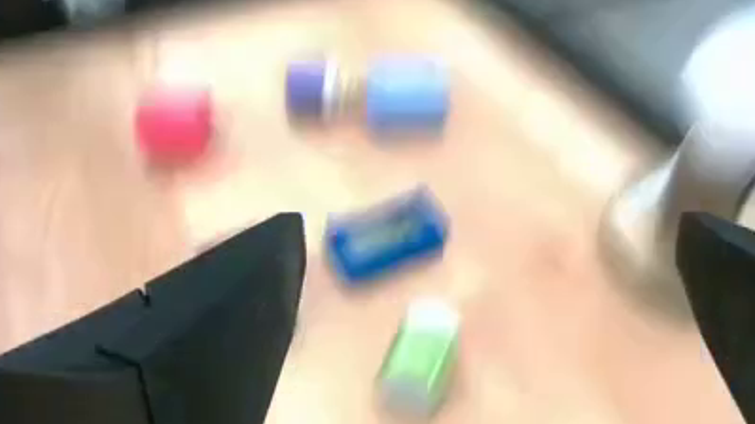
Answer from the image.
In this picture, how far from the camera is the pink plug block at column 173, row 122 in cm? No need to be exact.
Roughly 38 cm.
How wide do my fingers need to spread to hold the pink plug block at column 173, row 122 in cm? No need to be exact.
Roughly 5 cm.
